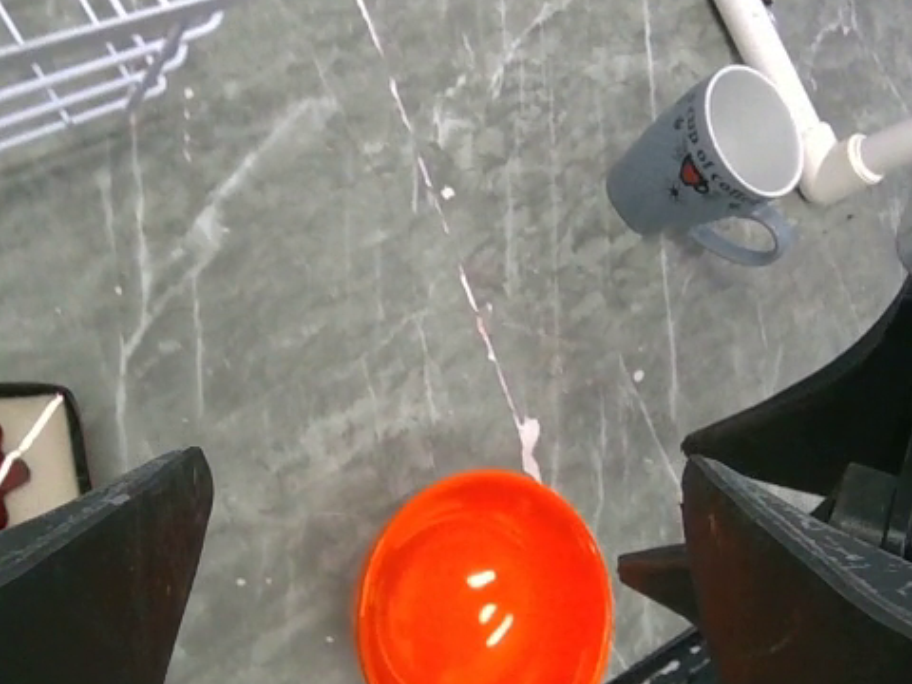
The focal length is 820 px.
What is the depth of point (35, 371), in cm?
30.5
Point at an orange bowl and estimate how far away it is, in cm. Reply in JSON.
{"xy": [487, 593], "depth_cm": 34.5}
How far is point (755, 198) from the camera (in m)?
0.397
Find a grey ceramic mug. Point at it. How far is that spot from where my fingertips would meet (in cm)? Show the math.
Where the fingertips would meet: pixel (442, 472), depth ≈ 14.9 cm
Grey ceramic mug: pixel (711, 162), depth ≈ 38.8 cm
Ahead = object depth − fingertip depth = 38.8 − 14.9 = 23.9 cm
Right of the fingertips ≈ 11.8 cm
Down from the fingertips ≈ -11.9 cm
Straight-line distance = √(ahead² + right² + down²) = √(23.9² + 11.8² + (-11.9)²) = 29.2 cm
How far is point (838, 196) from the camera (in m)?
0.533
